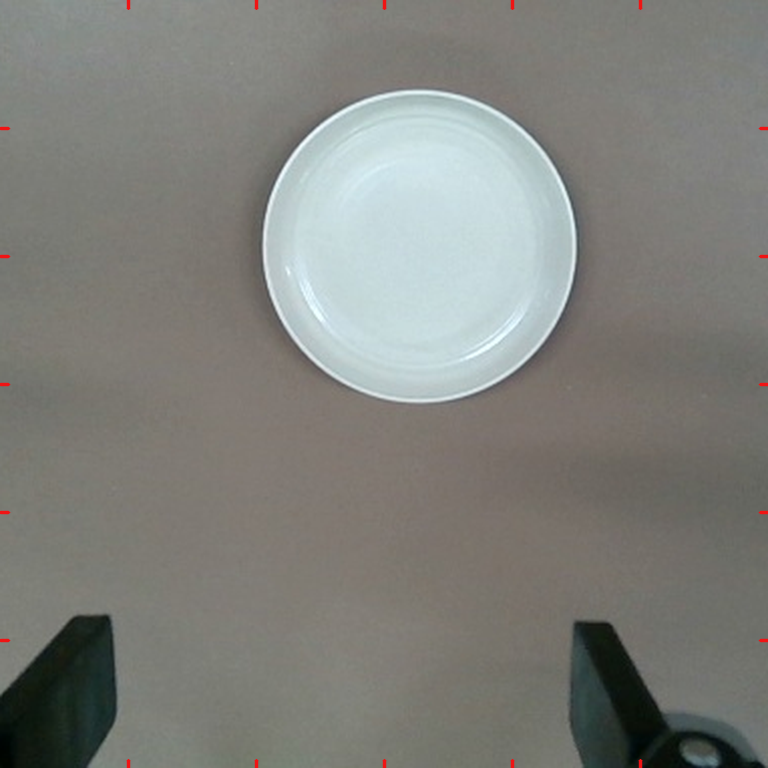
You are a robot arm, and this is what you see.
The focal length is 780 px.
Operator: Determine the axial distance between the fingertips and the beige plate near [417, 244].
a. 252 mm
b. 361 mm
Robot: b.
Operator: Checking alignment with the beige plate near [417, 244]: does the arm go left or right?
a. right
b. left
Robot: a.
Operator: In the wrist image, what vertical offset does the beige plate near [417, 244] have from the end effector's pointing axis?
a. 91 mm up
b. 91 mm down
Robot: a.
